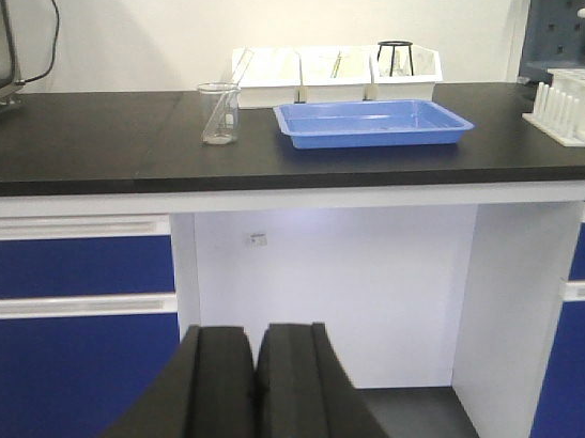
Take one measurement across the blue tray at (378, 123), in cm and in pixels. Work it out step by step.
True size ≈ 32.5 cm
Opposite edges: (280, 127), (466, 120)
Size in the image = sqrt((466 - 280)^2 + (127 - 120)^2) = 186 px
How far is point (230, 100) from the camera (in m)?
0.922
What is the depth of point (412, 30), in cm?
139.1
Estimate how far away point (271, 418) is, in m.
0.083
